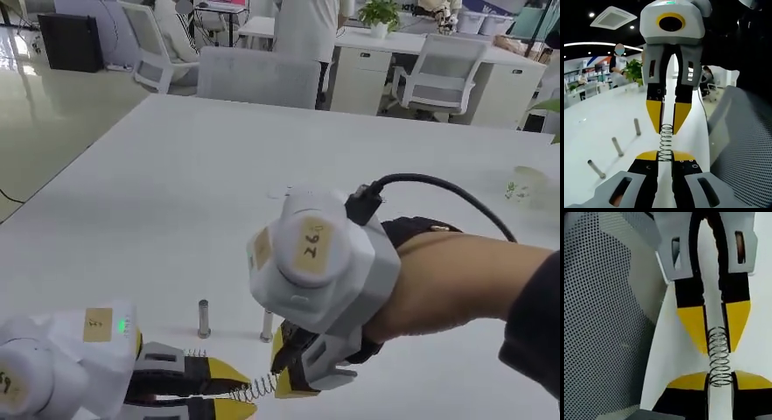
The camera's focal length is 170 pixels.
Q: In the actual world, point column 597, row 326 is how far from point column 751, row 378, in mm? Digits only.
A: 188
Q: How much depth separates point column 764, row 359 from point column 616, row 397, in mm? Digits only.
A: 36
Q: Give me the range from the camera to point column 607, row 406. (Unit: mm) Digits only.
A: 221
Q: Which would the camera see as farther away: point column 751, row 378 or point column 597, row 326?
A: point column 597, row 326
